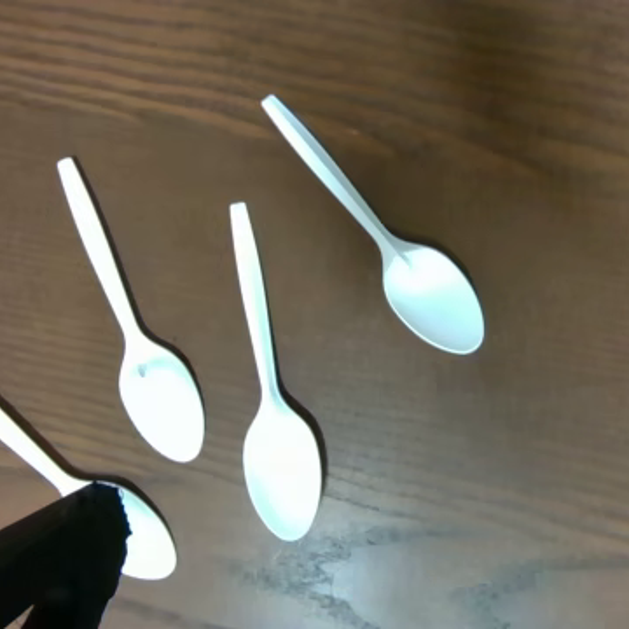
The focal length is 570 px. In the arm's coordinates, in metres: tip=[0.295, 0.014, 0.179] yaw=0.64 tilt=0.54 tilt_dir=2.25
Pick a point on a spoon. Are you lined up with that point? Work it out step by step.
Spoon: at (149, 544)
Where the gripper would land: (391, 414)
Error right in the picture ≈ -0.120 m
Error up in the picture ≈ -0.066 m
Picture right, in the arm's axes = (cos(yaw), sin(yaw)) = (cos(0.64), sin(0.64)) = (0.802, 0.597)
Picture up, in the arm's axes = (-sin(yaw), cos(yaw)) = (-0.597, 0.802)
Move = error right × picture right + error up × picture up = -0.120 × (0.802, 0.597) + (-0.066) × (-0.597, 0.802) = (-0.057, -0.125) m
Goal = tip + move = (0.295, 0.014) + (-0.057, -0.125) = (0.238, -0.111) m
Distance to move = √((-0.057)² + (-0.125)²) = 0.137 m
Lined up (within 0.02 m)? 0.137 ≥ 0.02, so no
